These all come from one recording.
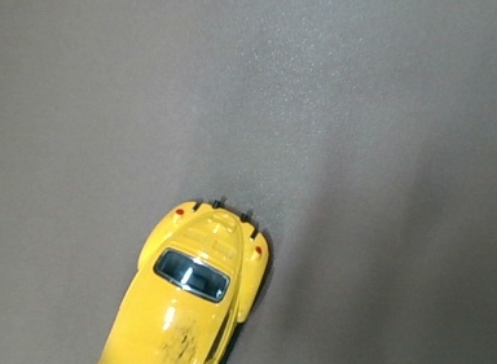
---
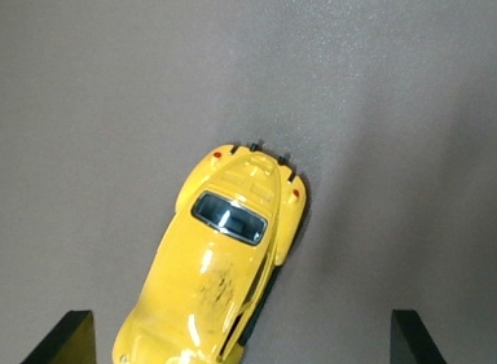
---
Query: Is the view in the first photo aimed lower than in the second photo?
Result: no
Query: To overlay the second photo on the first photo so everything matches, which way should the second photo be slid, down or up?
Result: down
